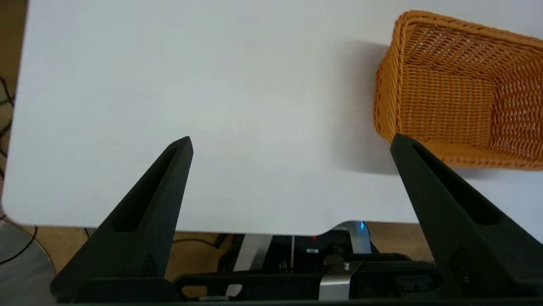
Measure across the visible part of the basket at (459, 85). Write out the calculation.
Real span ≈ 20.0 cm
Edges: (455, 165), (468, 22)
Span in pixels = sqrt((468 - 455)^2 + (165 - 22)^2) = 144 px
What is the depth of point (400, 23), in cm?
35.2
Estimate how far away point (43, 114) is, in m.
0.321
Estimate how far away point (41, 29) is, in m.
0.323
